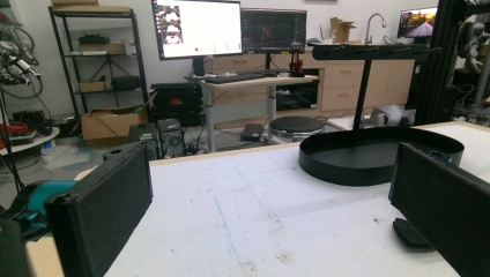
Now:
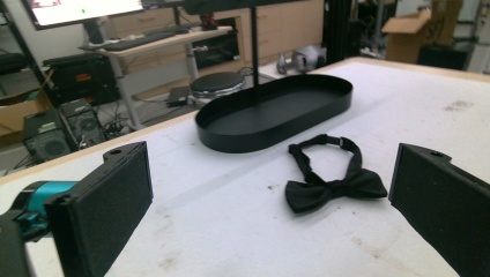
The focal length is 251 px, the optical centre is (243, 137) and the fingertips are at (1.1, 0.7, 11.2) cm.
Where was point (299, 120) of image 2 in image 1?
[402, 168]
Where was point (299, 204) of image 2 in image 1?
[415, 241]
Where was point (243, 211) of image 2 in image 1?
[350, 234]
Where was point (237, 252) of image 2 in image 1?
[349, 266]
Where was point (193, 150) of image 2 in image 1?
[295, 173]
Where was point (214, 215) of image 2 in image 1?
[322, 230]
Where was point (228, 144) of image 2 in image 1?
[330, 174]
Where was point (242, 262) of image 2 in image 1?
[355, 276]
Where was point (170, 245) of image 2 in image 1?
[284, 244]
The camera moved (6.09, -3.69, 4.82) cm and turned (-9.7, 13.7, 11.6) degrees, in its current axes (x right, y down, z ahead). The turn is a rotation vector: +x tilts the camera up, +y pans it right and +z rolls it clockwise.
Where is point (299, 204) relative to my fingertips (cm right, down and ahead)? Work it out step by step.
Match in image 1: (415, 241)
Lens distortion: small
With the camera's turn undone = (415, 241) rotated by (9.7, -13.7, -11.6) degrees = (344, 160)
Disparity in x = 344 − 299 = 45 px
Pixels from centre = 344 − 243 = 101 px
Depth = (focal length × move right − pixels from centre × move ahead) / disparity = (251 × 6.09 − 101 × 4.82) / 45 = (1528.59 − 486.82) / 45 = 1041.77 / 45 = 23.2 cm
Right of the camera = (x − centre x) × depth / focal length = (299 − 243) × 23.2 / 251 = 5.2 cm
Down from the camera = (y − centre y) × depth / focal length = (204 − 137) × 23.2 / 251 = 6.2 cm
From the fingertips = (right, down, depth) − fingertips = (5.2, 6.2, 23.2) − (1.1, 0.7, 11.2) = (4.1, 5.5, 12.0) cm
Is that point where the fingertips would close? no
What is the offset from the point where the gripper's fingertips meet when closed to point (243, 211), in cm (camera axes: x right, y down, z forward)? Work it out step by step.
Match in image 1: (350, 234)
Lens distortion: small
With the camera's turn undone = (350, 234) rotated by (9.7, -13.7, -11.6) degrees = (293, 168)
Disparity in x = 293 − 243 = 50 px
Pixels from centre = 293 − 243 = 50 px
Depth = (focal length × move right − pixels from centre × move ahead) / disparity = (251 × 6.09 − 50 × 4.82) / 50 = (1528.59 − 241) / 50 = 1287.59 / 50 = 25.8 cm
Right of the camera = (x − centre x) × depth / focal length = (243 − 243) × 25.8 / 251 = 0.0 cm
Down from the camera = (y − centre y) × depth / focal length = (211 − 137) × 25.8 / 251 = 7.6 cm
From the fingertips = (right, down, depth) − fingertips = (0.0, 7.6, 25.8) − (1.1, 0.7, 11.2) = (-1.1, 6.9, 14.6) cm
Is that point where the fingertips would close? no
